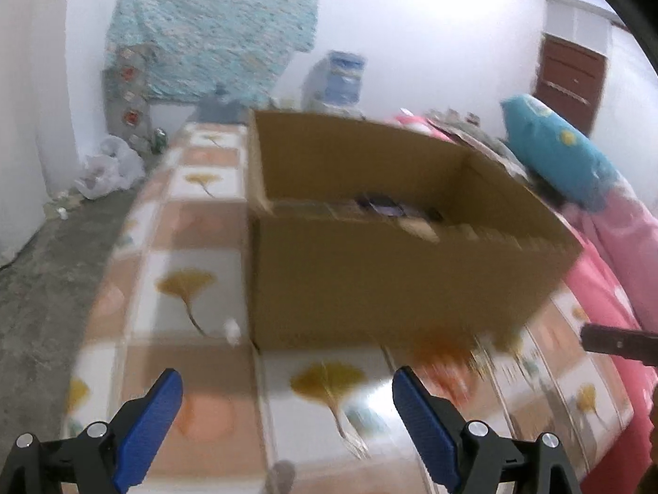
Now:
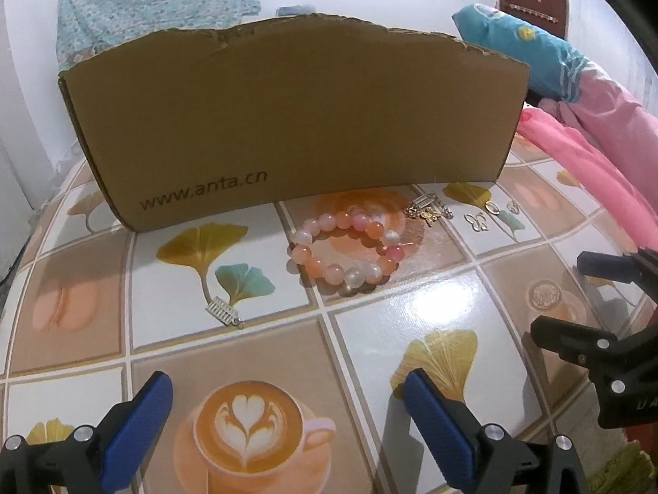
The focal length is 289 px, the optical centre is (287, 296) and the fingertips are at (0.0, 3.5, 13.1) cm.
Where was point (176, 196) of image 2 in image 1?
[313, 337]
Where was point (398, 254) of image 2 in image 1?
[463, 404]
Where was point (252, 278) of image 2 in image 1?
[373, 421]
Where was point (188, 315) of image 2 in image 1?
[328, 449]
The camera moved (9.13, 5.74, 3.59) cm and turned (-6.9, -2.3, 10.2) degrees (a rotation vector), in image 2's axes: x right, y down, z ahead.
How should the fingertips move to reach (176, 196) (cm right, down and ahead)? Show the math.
Same point in image 1: (313, 337)
Lens distortion: too large to triangulate
Depth ~ 15.1 cm
Right of the camera ~ -6.4 cm
Down from the camera ~ -5.7 cm
From the fingertips = (right, down, depth) - fingertips = (-6.4, -5.7, 15.1) - (0.0, 3.5, 13.1) = (-6.4, -9.2, 2.0) cm
Is that point where the fingertips would close? no
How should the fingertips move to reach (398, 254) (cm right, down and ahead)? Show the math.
Same point in image 1: (463, 404)
Lens distortion: too large to triangulate
Depth ~ 14.4 cm
Right of the camera ~ 5.8 cm
Down from the camera ~ -2.2 cm
From the fingertips = (right, down, depth) - fingertips = (5.8, -2.2, 14.4) - (0.0, 3.5, 13.1) = (5.8, -5.7, 1.3) cm
Is that point where the fingertips would close? no
